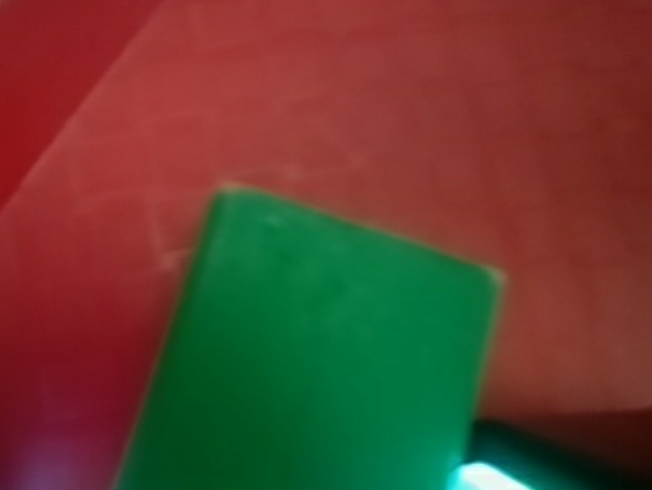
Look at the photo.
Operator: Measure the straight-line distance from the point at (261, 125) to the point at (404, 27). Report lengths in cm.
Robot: 3.3
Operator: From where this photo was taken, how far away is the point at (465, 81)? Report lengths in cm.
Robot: 10.5
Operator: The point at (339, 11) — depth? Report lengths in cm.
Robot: 10.3
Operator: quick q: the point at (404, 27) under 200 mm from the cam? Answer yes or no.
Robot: Yes
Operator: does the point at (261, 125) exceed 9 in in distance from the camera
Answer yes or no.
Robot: No
